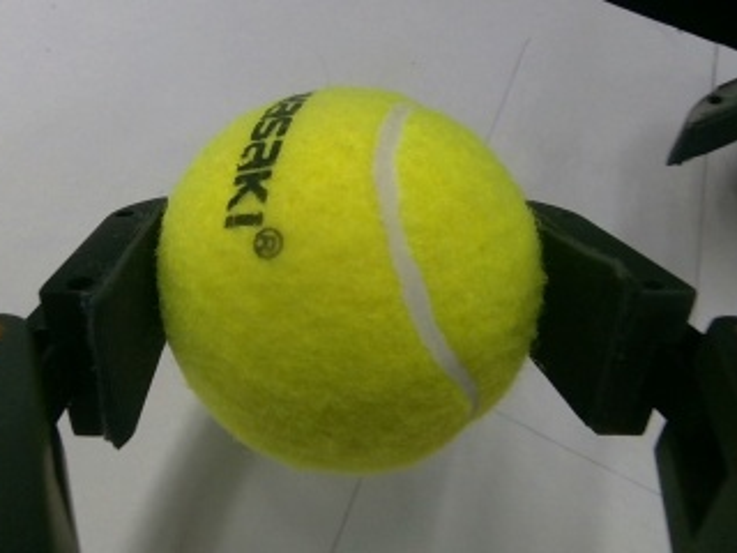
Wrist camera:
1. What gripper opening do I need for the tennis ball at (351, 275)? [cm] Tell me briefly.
I'd say 6.5 centimeters.
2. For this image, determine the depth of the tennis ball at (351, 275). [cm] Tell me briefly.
Looks like 7.2 centimeters.
